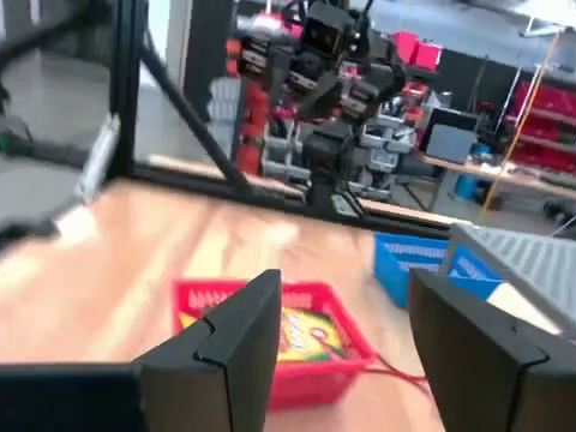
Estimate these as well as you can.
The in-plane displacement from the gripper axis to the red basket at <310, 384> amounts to 1 centimeter to the left and 17 centimeters down.
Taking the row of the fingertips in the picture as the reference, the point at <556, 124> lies above it.
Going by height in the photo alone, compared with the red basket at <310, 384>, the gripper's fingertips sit higher.
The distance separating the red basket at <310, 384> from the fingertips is 22 centimeters.
